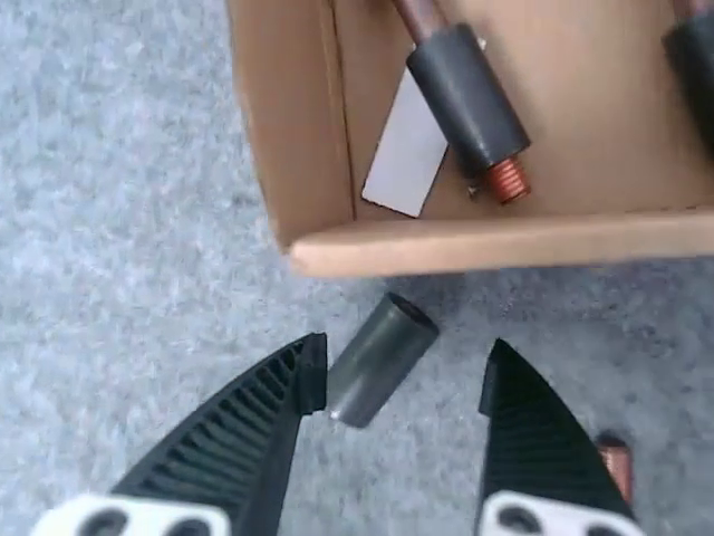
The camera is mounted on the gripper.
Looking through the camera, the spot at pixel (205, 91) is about 0.15 m away.
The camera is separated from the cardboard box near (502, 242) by 0.07 m.
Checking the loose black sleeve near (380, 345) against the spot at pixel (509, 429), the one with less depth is the spot at pixel (509, 429).
